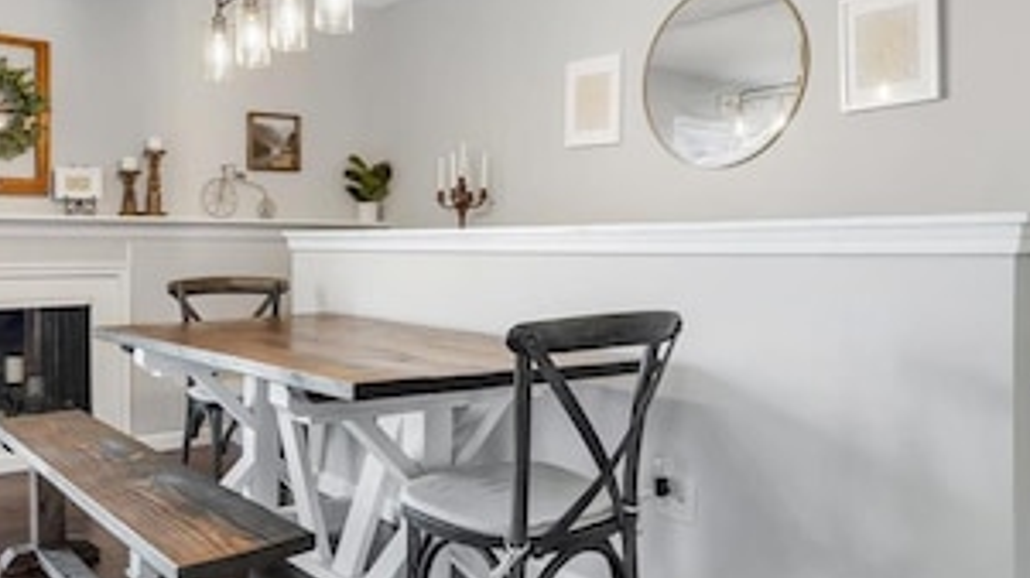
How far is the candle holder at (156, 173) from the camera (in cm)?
436.5
